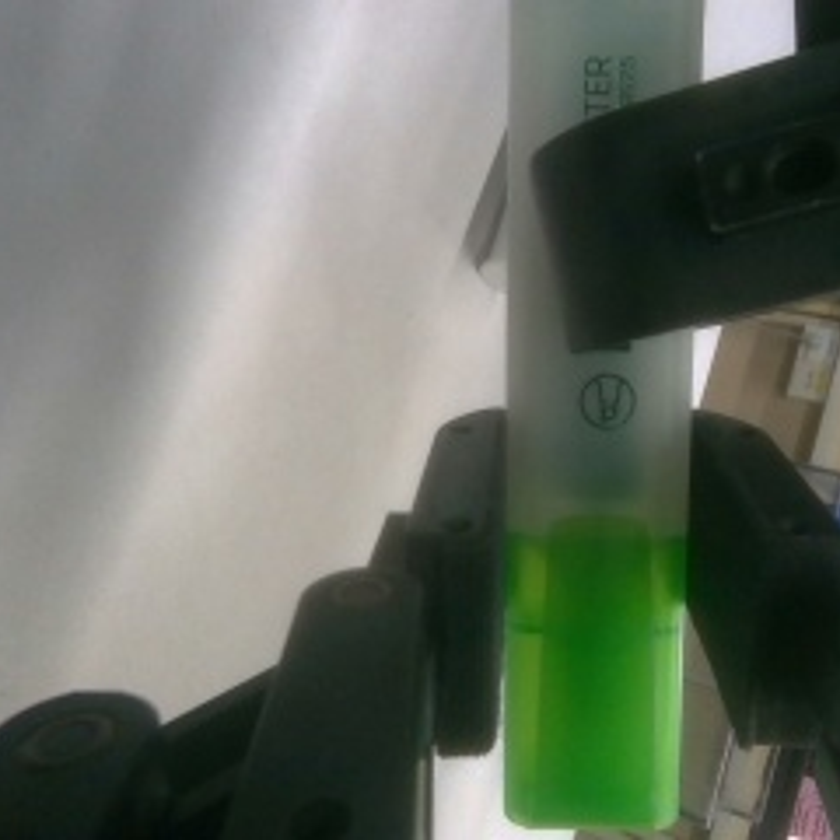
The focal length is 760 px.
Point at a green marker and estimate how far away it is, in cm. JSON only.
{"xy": [603, 50], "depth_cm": 7.6}
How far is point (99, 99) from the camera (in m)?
0.102
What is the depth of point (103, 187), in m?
0.105
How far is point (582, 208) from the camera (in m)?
0.063
